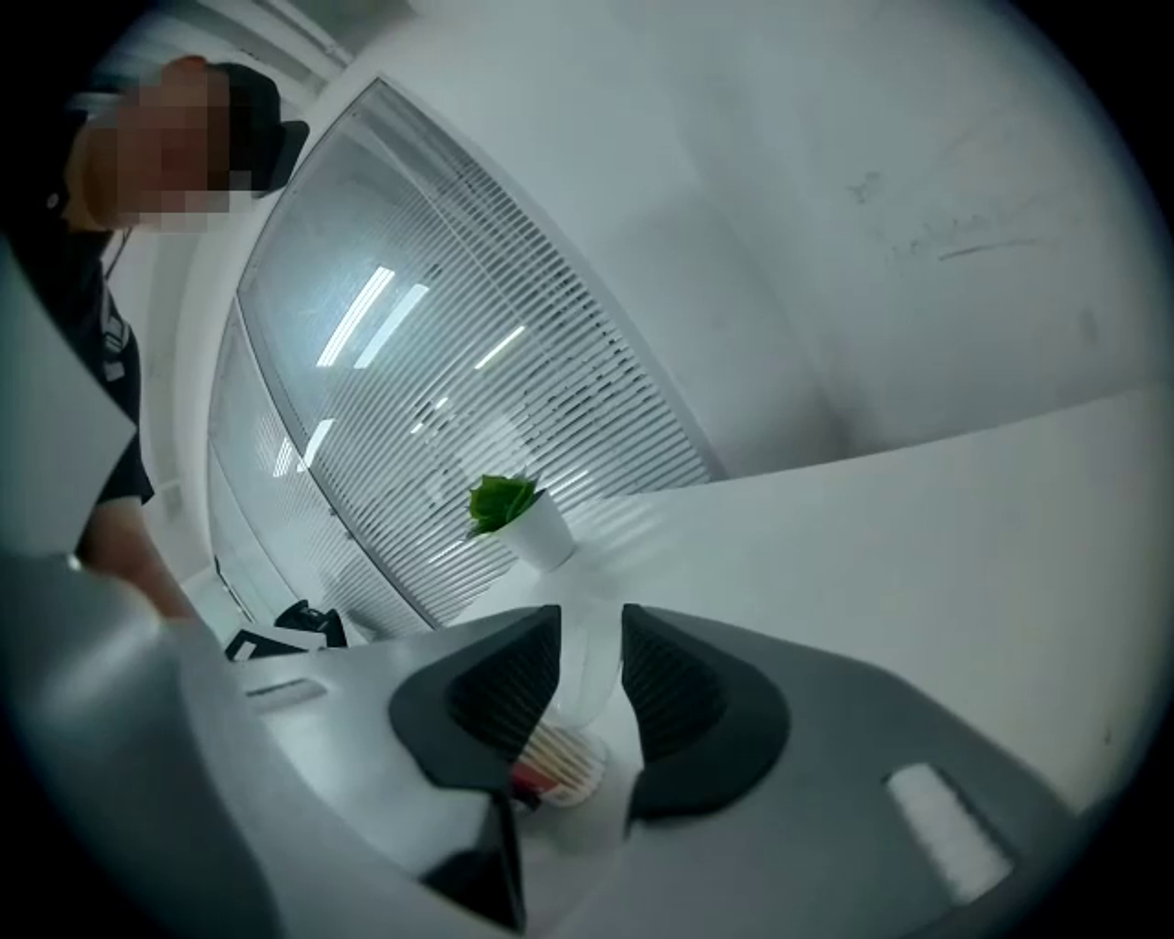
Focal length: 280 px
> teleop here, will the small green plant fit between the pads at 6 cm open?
Nope.
